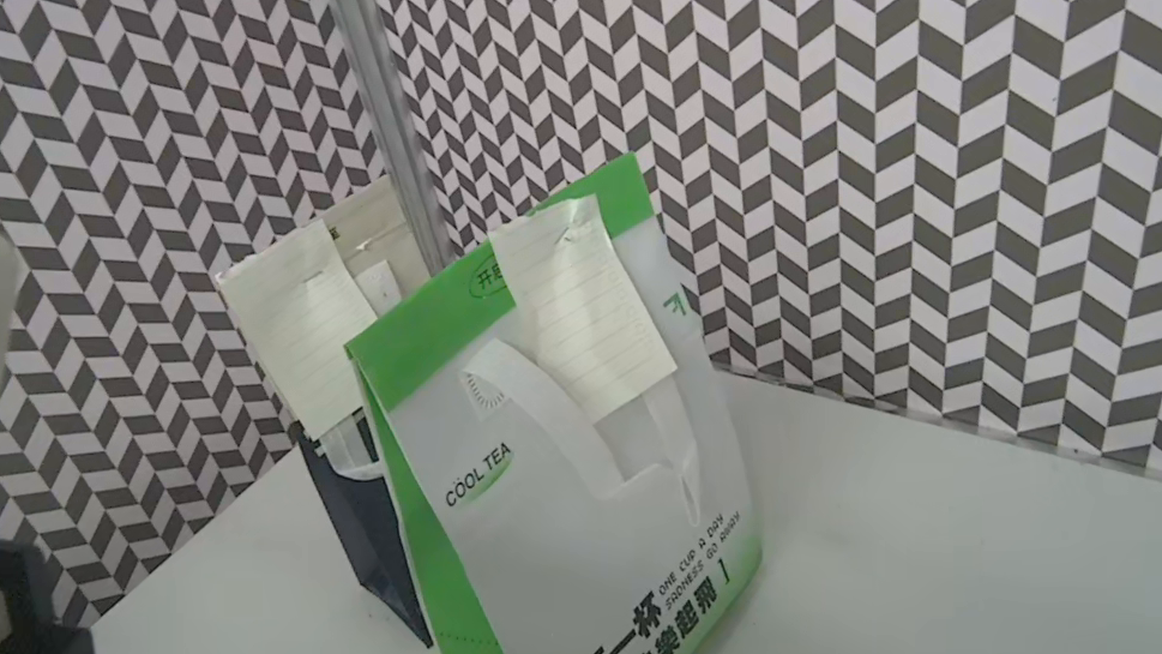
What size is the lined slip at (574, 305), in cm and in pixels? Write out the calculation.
Physical span: about 10.1 cm
Opposite edges: (531, 215), (622, 403)
Span in the image = sqrt((622 - 531)^2 + (403 - 215)^2) = 209 px
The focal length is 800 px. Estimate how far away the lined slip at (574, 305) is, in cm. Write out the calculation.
Depth = focal length * physical span / span in the image = 800 * 10.1 / 209 = 38.7 cm
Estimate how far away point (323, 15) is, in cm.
74.5
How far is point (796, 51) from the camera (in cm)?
51.2
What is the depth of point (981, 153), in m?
0.469
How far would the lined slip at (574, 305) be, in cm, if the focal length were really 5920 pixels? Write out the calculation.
Depth = focal length * physical span / span in the image = 5920 * 10.1 / 209 = 286.1 cm
